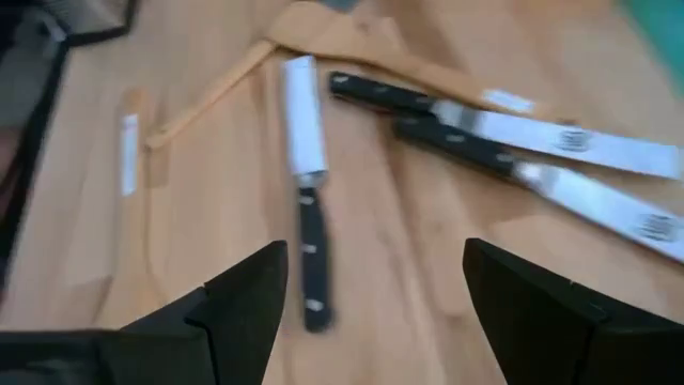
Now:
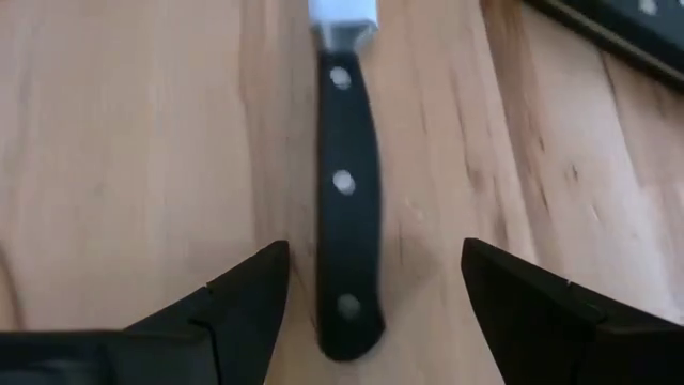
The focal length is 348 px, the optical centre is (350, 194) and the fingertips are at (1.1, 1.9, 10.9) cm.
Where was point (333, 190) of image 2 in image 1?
[307, 254]
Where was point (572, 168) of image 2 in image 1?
[438, 225]
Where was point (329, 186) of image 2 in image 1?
[305, 253]
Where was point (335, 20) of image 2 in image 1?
[304, 174]
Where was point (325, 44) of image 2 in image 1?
[300, 184]
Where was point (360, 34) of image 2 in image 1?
[317, 178]
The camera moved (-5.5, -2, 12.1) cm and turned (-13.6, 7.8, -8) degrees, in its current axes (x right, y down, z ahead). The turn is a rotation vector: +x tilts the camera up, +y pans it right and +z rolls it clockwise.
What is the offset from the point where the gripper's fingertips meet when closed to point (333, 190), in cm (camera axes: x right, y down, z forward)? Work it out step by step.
Same point in image 1: (307, 254)
Lens distortion: small
Without the rotation = (307, 254) rotated by (13.6, -7.8, 8) degrees = (256, 161)
Disparity in x = 256 - 333 = -77 px
Pixels from centre = 256 - 350 = -94 px
Depth = (focal length * move right - pixels from centre * move ahead) / disparity = (348 * (-5.5) - (-94) * 12.1) / (-77) = (-1914 - (-1137.4)) / (-77) = -776.6 / (-77) = 10.1 cm
Right of the camera = (x - centre x) * depth / focal length = (333 - 350) * 10.1 / 348 = -0.5 cm
Down from the camera = (y - centre y) * depth / focal length = (190 - 194) * 10.1 / 348 = -0.1 cm
From the fingertips = (right, down, depth) - fingertips = (-0.5, -0.1, 10.1) - (1.1, 1.9, 10.9) = (-1.6, -2.0, -0.8) cm
Between the fingers? no
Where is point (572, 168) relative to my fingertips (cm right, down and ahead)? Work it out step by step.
Same point in image 1: (438, 225)
Lens distortion: small
Without the rotation = (438, 225) rotated by (13.6, -7.8, 8) degrees = (390, 151)
Disparity in x = 390 - 572 = -182 px
Pixels from centre = 390 - 350 = 40 px
Depth = (focal length * move right - pixels from centre * move ahead) / disparity = (348 * (-5.5) - 40 * 12.1) / (-182) = (-1914 - 484) / (-182) = -2398 / (-182) = 13.2 cm
Right of the camera = (x - centre x) * depth / focal length = (572 - 350) * 13.2 / 348 = 8.4 cm
Down from the camera = (y - centre y) * depth / focal length = (168 - 194) * 13.2 / 348 = -1.0 cm
From the fingertips = (right, down, depth) - fingertips = (8.4, -1.0, 13.2) - (1.1, 1.9, 10.9) = (7.3, -2.9, 2.3) cm
Between the fingers? no
